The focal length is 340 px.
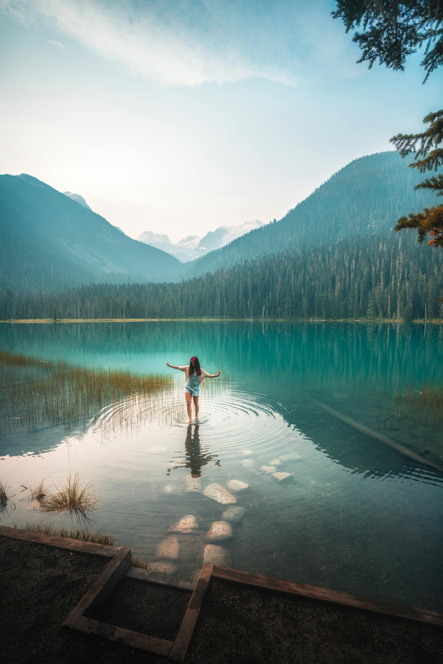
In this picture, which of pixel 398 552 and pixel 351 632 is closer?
pixel 351 632

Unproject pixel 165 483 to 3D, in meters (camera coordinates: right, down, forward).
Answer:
(-1.60, 4.33, 9.69)

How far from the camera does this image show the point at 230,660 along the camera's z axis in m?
3.58

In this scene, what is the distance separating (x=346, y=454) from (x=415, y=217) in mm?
8027

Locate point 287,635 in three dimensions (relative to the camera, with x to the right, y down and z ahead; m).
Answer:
(0.75, 3.46, 3.86)

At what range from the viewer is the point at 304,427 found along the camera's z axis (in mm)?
14977

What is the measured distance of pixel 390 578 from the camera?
603 cm

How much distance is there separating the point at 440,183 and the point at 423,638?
30.8ft

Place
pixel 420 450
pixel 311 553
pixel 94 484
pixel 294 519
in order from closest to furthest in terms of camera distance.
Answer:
1. pixel 311 553
2. pixel 294 519
3. pixel 94 484
4. pixel 420 450

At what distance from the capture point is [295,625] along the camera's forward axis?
398 centimetres

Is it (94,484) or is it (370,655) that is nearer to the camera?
(370,655)

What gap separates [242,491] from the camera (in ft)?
30.6

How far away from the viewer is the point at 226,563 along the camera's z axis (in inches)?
249

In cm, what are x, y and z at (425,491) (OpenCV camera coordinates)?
(559, 437, 930)

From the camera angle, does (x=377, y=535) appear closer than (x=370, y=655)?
No

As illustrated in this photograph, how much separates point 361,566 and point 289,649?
336 centimetres

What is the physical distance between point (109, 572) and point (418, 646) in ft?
12.4

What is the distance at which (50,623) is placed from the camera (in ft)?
13.0

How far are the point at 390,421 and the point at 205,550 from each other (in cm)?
1224

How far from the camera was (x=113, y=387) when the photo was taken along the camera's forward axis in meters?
22.0

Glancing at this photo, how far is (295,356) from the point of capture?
40.6m

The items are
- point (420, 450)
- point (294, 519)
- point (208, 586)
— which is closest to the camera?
point (208, 586)

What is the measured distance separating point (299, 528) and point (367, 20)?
13057mm
